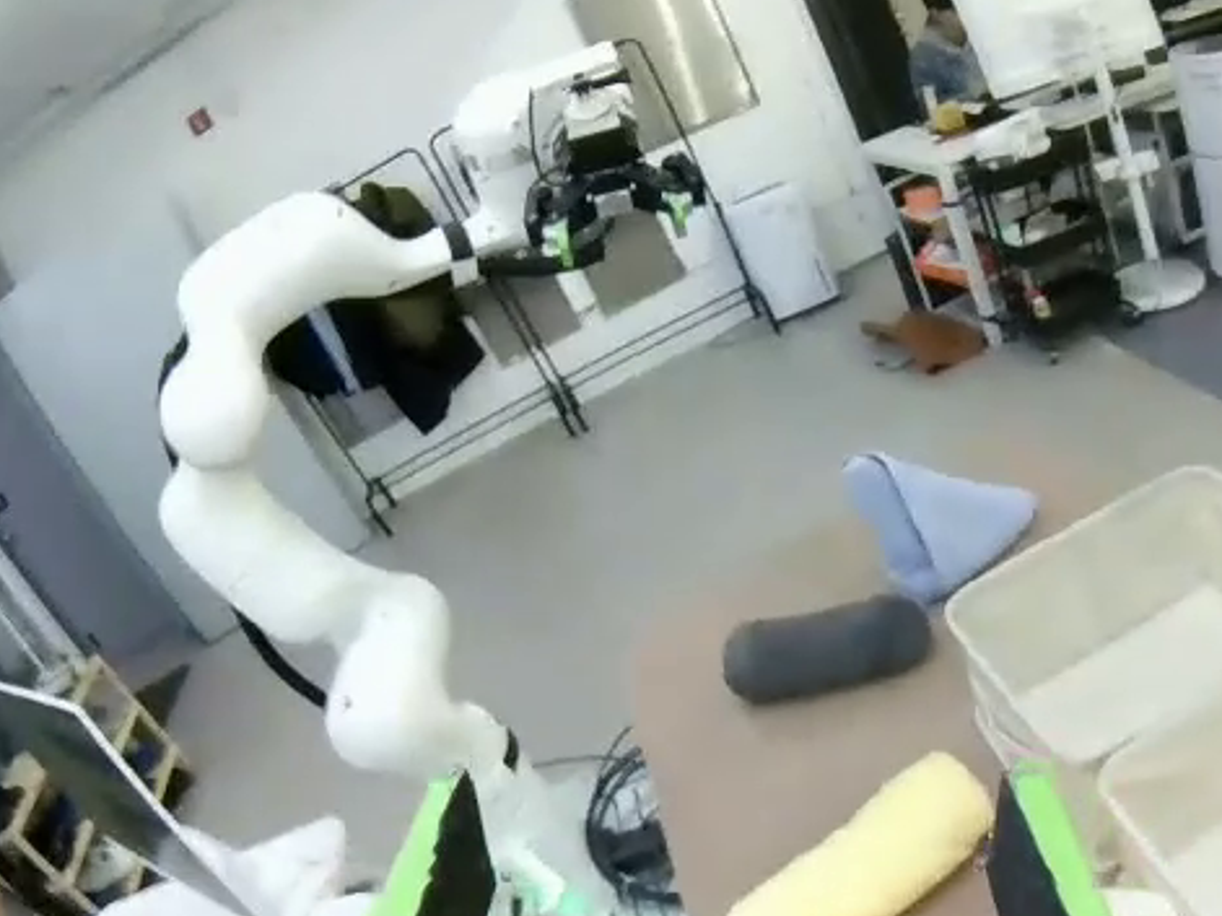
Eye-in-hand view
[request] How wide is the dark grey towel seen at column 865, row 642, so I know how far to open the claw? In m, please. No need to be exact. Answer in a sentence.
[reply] That'd be about 0.08 metres.
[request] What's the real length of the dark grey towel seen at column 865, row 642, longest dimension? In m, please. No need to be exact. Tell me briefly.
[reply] Probably 0.21 metres.
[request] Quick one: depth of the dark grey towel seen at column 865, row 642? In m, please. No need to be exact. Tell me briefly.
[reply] Looks like 0.90 metres.
